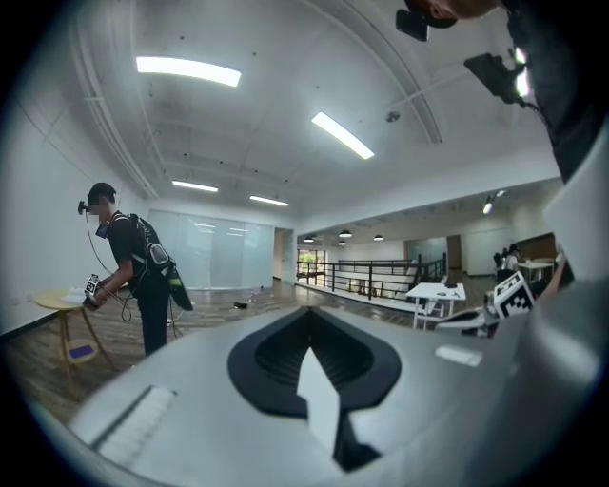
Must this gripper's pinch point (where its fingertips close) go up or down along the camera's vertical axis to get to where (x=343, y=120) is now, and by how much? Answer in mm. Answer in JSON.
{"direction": "up", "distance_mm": 2203}

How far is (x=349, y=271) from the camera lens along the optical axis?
4.21 metres

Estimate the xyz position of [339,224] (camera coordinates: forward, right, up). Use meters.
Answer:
(3.846, 0.924, 0.458)

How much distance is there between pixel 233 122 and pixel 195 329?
3425 millimetres

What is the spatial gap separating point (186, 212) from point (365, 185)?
191.98 inches

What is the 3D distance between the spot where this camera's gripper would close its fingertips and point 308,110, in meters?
2.89

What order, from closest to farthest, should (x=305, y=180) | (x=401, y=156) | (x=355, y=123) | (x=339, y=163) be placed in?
(x=355, y=123) < (x=401, y=156) < (x=339, y=163) < (x=305, y=180)

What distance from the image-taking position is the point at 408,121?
71.70 inches

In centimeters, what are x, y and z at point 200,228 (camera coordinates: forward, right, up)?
(360.2, -299.2, 34.5)

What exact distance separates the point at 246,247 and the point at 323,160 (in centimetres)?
332.2

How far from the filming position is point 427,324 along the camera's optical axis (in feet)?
5.54

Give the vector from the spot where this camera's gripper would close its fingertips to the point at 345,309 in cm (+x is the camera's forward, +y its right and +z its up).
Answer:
(258.5, 81.1, -133.6)

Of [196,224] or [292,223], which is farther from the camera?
[292,223]

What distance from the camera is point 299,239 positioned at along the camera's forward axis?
5223mm

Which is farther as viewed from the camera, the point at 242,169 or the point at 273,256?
the point at 273,256

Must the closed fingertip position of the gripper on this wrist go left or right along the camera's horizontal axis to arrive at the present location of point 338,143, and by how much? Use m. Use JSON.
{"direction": "right", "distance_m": 0.692}

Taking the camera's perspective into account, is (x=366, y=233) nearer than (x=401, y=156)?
No

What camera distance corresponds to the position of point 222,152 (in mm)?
2808

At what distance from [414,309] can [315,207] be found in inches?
153.17

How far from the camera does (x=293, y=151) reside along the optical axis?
298.2 centimetres

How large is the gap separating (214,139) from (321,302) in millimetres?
4289

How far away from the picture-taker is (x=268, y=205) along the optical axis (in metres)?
4.89

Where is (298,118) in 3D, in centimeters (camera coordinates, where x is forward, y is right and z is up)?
(210.6, -12.1, 216.6)

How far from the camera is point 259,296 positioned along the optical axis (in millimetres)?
3475

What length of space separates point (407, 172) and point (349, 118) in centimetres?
157.5

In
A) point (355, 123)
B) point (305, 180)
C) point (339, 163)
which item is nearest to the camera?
point (355, 123)

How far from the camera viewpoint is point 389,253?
4.20 m
